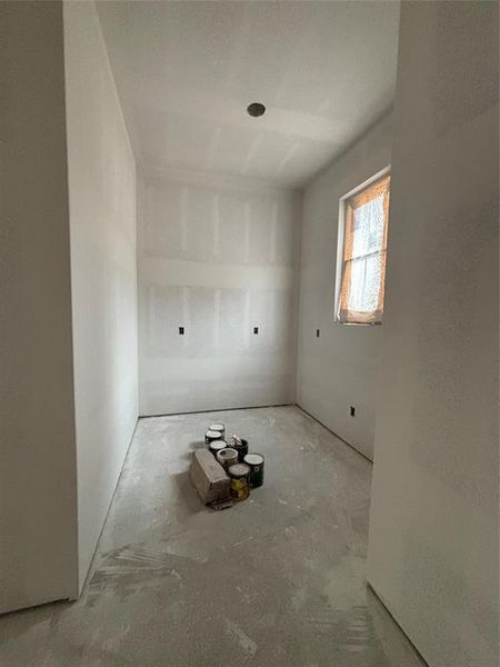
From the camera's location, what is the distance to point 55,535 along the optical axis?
1.18 metres

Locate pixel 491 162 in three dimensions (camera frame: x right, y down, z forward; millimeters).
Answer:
(735, -519, 822)

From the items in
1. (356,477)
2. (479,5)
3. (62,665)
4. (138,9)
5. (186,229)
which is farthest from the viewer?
(186,229)

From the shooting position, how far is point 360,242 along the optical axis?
2.75 meters

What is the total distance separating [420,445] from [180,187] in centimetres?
347

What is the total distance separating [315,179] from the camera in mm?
3383

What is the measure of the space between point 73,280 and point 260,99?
6.68ft

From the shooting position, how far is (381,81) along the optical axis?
6.31 ft

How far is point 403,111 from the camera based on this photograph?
114cm

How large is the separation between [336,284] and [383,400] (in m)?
2.03

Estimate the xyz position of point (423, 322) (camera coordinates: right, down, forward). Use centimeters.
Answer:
(67, -4, 104)

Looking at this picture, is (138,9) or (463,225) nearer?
(463,225)

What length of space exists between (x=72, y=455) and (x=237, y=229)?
305 centimetres

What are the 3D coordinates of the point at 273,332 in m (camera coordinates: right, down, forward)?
(0.33, -0.01, 3.79)

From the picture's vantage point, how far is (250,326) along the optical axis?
3691 millimetres

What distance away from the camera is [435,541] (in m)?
1.00

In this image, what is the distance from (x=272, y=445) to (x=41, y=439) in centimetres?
208

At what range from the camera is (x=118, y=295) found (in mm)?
2170

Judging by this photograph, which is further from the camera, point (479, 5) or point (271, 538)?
point (271, 538)

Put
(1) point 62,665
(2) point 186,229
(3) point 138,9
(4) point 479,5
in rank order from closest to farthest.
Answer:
(4) point 479,5, (1) point 62,665, (3) point 138,9, (2) point 186,229

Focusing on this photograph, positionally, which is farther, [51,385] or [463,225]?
[51,385]

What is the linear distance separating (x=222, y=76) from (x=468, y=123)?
5.72 ft

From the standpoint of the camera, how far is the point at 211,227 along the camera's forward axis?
3.41 metres
